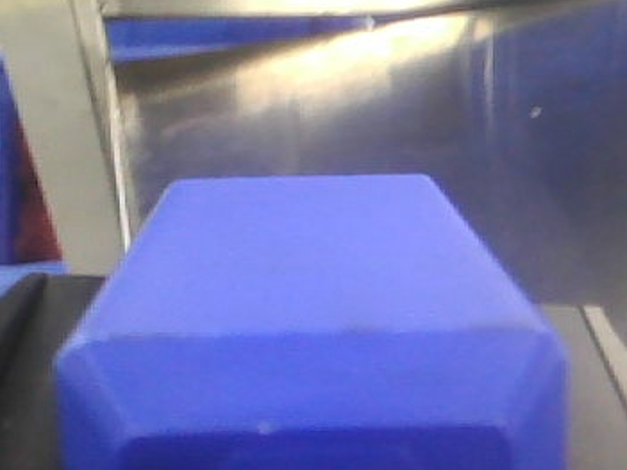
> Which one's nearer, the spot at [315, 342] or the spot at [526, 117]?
spot at [315, 342]
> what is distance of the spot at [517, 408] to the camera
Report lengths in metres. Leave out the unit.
0.071
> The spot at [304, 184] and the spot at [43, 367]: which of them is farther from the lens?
spot at [304, 184]
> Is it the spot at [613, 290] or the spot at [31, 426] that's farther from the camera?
spot at [613, 290]
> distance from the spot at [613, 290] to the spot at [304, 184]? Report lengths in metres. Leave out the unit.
0.357
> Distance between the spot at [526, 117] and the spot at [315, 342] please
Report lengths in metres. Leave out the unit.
0.492
